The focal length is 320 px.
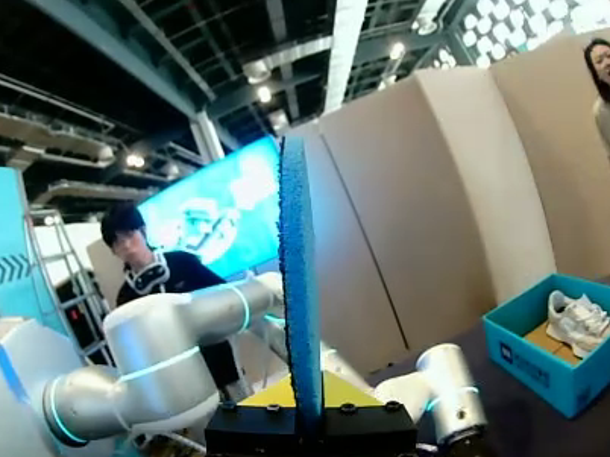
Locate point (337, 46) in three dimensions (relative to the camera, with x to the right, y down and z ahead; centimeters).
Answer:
(56.7, -333.1, 513.2)

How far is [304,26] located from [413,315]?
5231 millimetres

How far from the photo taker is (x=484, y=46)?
14.480ft

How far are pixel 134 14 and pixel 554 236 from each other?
536.0 centimetres

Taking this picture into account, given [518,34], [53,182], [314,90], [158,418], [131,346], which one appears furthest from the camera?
[314,90]

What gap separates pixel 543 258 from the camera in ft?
5.998

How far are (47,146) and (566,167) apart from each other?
658.8cm

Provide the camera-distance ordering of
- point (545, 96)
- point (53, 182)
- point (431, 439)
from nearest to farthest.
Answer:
point (431, 439) → point (545, 96) → point (53, 182)

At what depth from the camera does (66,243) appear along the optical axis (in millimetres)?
2017

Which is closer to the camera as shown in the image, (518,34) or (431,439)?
(431,439)

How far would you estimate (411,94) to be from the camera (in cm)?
167.3

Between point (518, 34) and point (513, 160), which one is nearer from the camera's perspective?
point (513, 160)

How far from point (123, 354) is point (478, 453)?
53.8 centimetres

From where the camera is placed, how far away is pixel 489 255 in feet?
5.414

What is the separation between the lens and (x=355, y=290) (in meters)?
2.084

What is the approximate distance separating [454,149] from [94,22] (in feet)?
14.690

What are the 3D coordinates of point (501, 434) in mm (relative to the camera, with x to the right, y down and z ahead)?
(414, 424, 472)

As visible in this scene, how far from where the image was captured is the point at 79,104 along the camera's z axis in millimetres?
3891

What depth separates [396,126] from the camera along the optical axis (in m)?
1.770

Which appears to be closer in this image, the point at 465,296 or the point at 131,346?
the point at 131,346

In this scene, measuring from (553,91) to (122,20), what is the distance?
5118 millimetres

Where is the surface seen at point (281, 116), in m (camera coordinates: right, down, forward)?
(-0.564, -2.686, 7.299)

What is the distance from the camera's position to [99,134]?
193.95 inches
